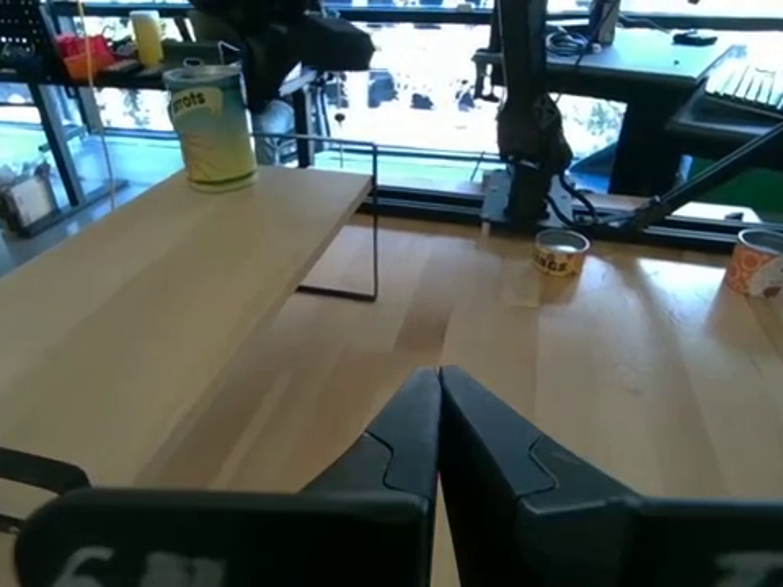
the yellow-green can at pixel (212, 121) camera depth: 461 mm
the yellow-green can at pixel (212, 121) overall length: 102 mm
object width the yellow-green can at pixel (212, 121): 61 mm
